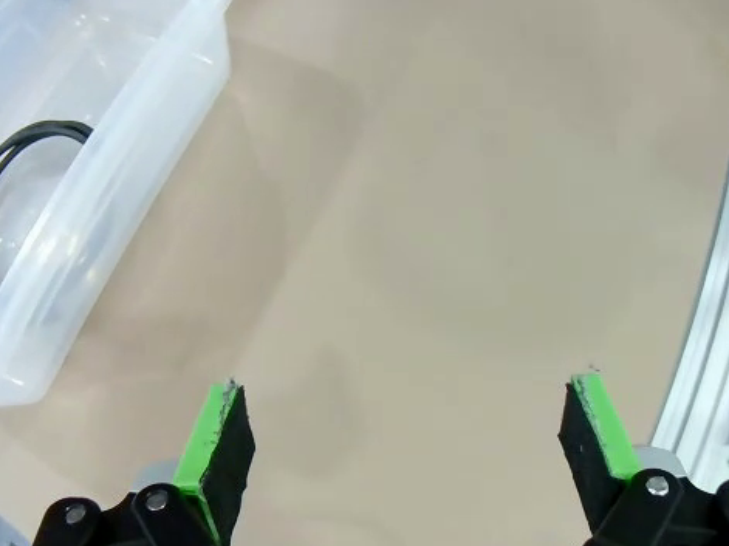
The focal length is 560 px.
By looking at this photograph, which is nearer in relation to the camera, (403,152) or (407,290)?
(407,290)

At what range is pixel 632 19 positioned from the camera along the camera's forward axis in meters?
0.424

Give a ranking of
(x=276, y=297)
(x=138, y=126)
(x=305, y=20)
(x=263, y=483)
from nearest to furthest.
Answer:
(x=138, y=126), (x=263, y=483), (x=276, y=297), (x=305, y=20)

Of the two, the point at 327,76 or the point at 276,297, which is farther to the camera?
the point at 327,76

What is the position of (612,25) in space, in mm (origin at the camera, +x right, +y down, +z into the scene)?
(210, -217, 421)

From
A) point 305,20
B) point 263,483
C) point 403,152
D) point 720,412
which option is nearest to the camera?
point 263,483

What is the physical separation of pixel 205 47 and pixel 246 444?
28.0 cm

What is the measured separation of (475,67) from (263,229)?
0.202m

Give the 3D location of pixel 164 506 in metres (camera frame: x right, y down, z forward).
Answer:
(-0.038, 0.044, 0.095)

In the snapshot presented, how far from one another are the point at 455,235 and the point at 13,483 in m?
0.358

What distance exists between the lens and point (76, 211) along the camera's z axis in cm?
27.0

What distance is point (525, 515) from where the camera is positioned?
0.317m

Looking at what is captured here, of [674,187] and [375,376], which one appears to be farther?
[674,187]

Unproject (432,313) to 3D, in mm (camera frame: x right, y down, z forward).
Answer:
(43, 25, 354)

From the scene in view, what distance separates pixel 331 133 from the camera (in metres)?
0.390

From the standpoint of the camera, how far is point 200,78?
350 mm

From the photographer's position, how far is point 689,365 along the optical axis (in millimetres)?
487

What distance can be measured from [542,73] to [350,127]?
0.517 ft

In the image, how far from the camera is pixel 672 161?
1.260ft

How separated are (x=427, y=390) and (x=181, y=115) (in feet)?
0.792

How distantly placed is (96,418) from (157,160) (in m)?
0.175

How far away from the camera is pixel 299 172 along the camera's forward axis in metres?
0.382

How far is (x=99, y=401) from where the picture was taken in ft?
1.115
